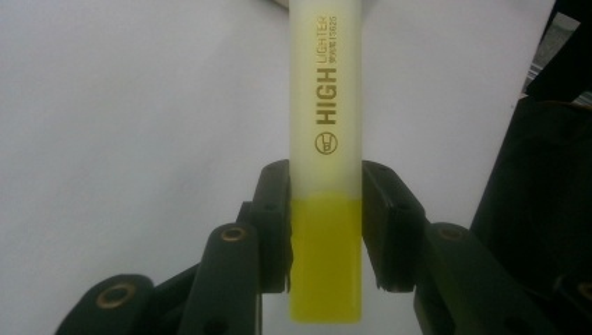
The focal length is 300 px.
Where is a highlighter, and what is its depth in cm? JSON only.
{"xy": [326, 45], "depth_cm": 8.4}
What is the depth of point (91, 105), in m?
0.18
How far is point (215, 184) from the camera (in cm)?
17.3
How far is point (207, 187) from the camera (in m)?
0.17
